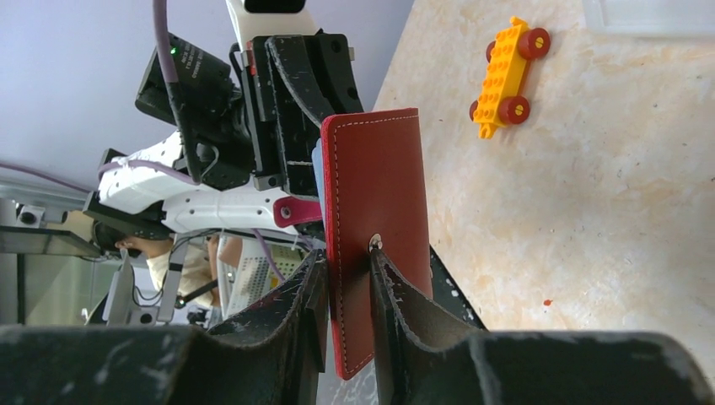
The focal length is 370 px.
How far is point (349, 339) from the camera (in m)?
0.135
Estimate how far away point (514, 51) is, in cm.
34.7
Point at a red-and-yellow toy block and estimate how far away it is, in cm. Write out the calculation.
Location: (500, 109)
Edge pixels: (490, 138), (525, 22)
Span in the image = √((525 - 490)² + (138 - 22)²) = 121 px
Actual span ≈ 11.3 cm
Distance = focal length × actual span / span in the image = 370 × 11.3 / 121 = 34.6 cm
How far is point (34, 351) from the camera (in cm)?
3.2
